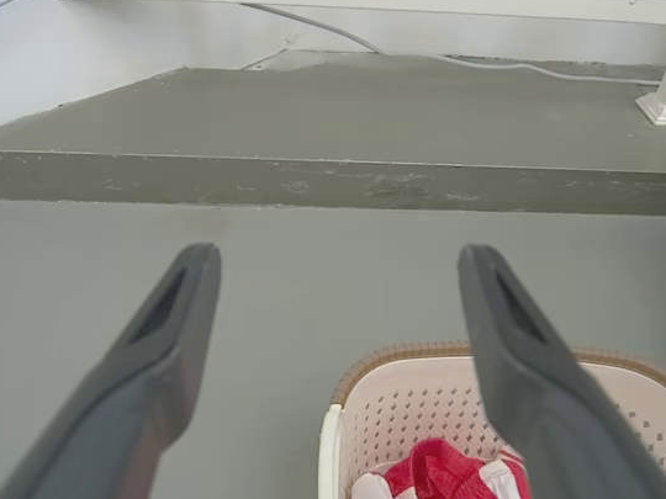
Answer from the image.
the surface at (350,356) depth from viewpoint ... 62.9 centimetres
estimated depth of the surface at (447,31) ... 100.7 centimetres
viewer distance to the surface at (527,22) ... 100.9 centimetres
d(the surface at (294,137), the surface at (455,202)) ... 23.0 centimetres
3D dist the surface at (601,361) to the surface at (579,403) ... 44.3 centimetres
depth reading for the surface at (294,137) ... 79.2 centimetres
